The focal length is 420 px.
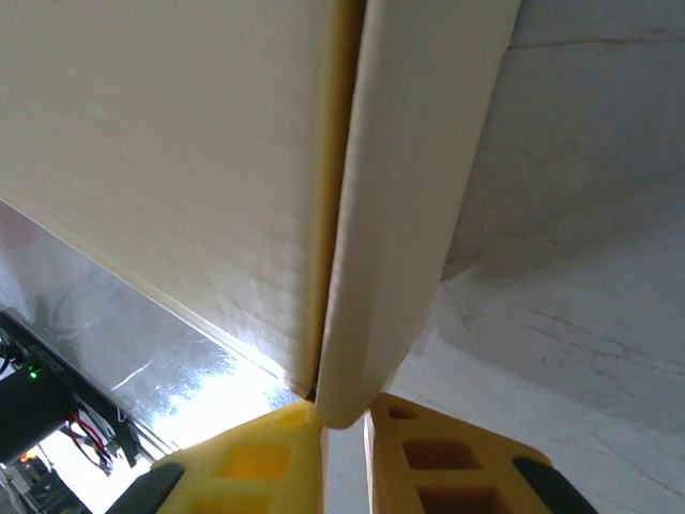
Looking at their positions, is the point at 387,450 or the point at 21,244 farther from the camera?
the point at 21,244

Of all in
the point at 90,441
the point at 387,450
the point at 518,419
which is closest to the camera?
the point at 387,450

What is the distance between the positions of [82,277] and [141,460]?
0.20m

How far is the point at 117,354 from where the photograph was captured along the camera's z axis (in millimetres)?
254

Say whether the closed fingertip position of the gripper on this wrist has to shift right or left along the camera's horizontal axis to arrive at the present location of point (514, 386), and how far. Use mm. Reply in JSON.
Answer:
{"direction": "right", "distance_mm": 39}

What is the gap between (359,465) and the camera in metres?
0.15

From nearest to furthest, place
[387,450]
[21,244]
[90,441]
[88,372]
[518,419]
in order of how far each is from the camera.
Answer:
[387,450] → [518,419] → [21,244] → [88,372] → [90,441]

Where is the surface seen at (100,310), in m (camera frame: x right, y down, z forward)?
(-0.133, 0.029, 0.234)

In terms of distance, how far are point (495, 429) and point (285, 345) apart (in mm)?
61

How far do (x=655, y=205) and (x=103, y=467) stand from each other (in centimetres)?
45.7

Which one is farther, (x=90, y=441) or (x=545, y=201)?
(x=90, y=441)

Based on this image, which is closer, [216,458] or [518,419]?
[216,458]

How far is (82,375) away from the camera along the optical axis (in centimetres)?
33.2

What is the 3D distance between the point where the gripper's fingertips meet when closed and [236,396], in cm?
10.4

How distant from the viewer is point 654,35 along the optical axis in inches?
2.18

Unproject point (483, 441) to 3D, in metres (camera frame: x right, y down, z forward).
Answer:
(0.024, 0.030, 0.068)

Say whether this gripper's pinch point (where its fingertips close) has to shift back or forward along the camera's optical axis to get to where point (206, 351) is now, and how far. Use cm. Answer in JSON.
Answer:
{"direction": "forward", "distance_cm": 8.6}

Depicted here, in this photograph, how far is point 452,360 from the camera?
0.10 meters

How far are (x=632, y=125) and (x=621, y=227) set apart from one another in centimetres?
1.6

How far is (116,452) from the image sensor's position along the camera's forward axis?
341 millimetres

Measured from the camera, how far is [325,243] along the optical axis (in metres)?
0.06

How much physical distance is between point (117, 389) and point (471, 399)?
0.887 feet

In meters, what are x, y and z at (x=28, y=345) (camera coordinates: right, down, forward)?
(-0.273, 0.077, 0.368)

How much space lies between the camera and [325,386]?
0.08m

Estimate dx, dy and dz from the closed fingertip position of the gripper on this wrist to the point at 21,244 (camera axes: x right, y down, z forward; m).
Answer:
(-0.199, -0.044, 0.168)

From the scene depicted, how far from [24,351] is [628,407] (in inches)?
17.67

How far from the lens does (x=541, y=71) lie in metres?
0.06
